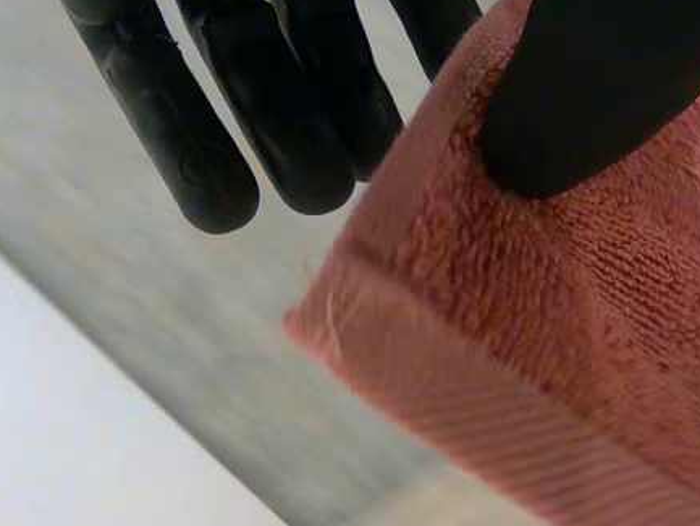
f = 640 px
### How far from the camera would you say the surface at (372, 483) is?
Seen from the camera, the surface at (372, 483) lies at a depth of 75.0 centimetres.

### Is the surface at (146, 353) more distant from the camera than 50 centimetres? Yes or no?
yes

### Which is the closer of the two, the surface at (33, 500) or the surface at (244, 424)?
Weighing the surface at (33, 500) against the surface at (244, 424) for camera distance, the nearer is the surface at (33, 500).

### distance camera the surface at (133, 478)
Seen from the camera, the surface at (133, 478) lies at a depth of 61.2 centimetres.

